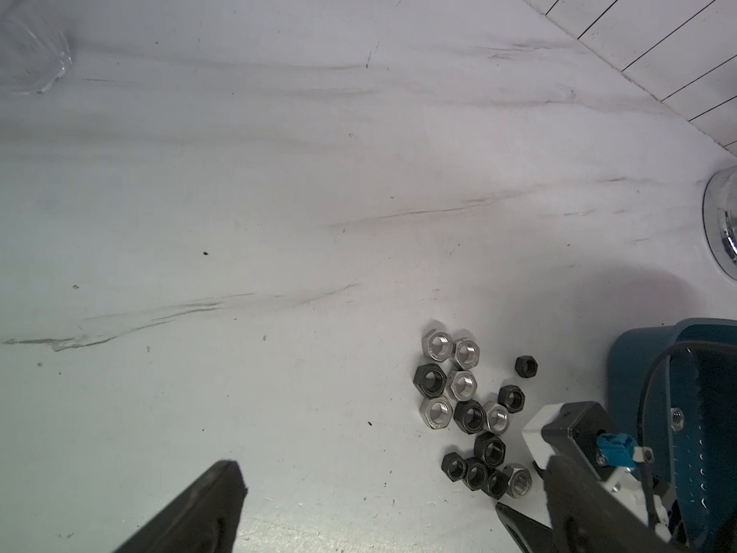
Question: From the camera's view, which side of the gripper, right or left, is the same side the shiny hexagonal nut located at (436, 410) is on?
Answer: right

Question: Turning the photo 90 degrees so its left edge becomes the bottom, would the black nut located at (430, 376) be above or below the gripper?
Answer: above

